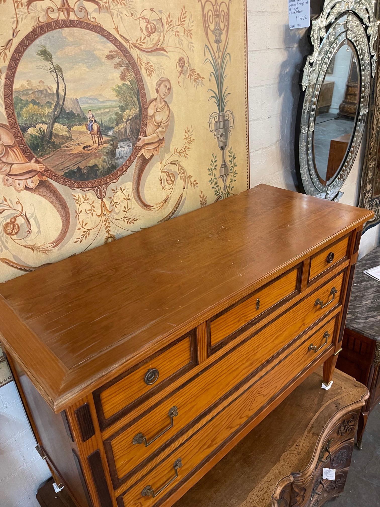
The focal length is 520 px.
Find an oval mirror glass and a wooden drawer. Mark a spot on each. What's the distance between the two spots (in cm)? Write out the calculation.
Oval mirror glass: pixel (336, 113), depth ≈ 257.1 cm
Wooden drawer: pixel (211, 386), depth ≈ 152.8 cm
Difference in the image plane ≈ 127.8 cm
Depth difference = 257.1 - 152.8 = 104.3 cm
Straight-line distance = sqrt(difference in the image plane^2 + depth difference^2) = sqrt(127.8^2 + 104.3^2) = 165.0 cm
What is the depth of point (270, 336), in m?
1.68
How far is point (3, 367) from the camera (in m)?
1.65
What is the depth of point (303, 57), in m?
2.25
